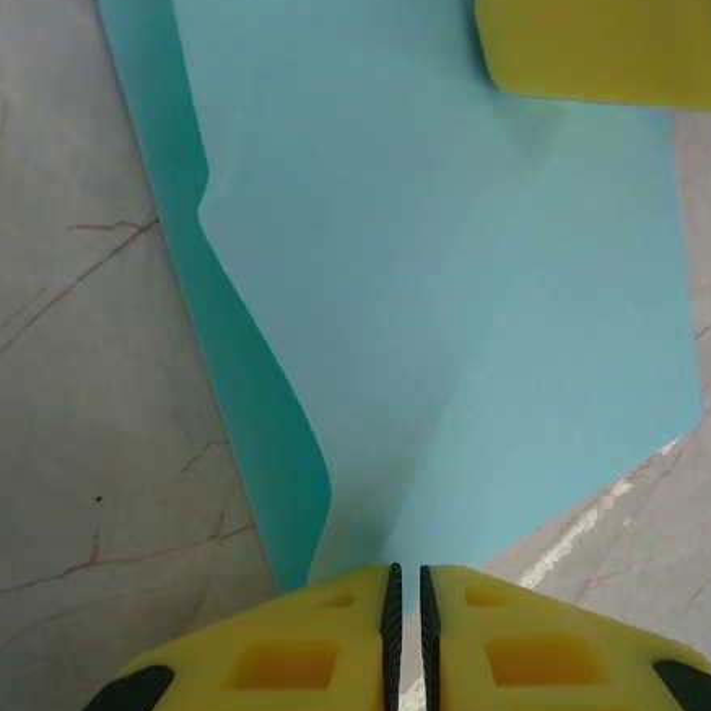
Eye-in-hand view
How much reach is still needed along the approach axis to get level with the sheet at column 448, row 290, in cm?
2.4
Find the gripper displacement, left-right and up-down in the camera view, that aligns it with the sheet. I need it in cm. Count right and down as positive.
[+0.6, -3.8]
